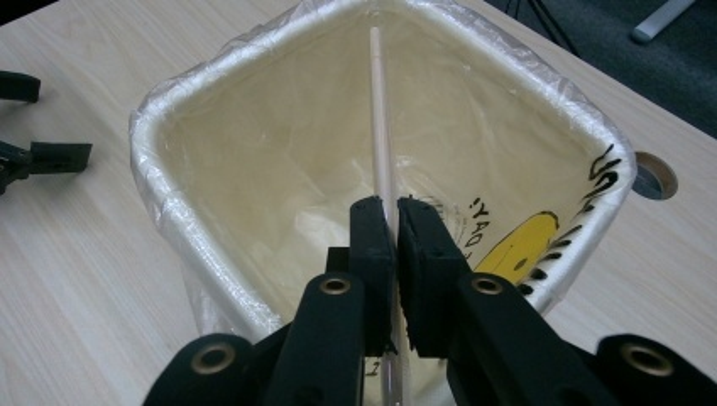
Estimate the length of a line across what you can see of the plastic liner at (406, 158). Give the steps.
Real size ≈ 19.2 cm
Edge pixels: (138, 184), (626, 138)
Apparent size = √((626 − 138)² + (184 − 138)²) = 490 px
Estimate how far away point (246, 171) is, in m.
0.208
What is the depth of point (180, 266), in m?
0.270
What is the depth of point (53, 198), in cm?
28.9
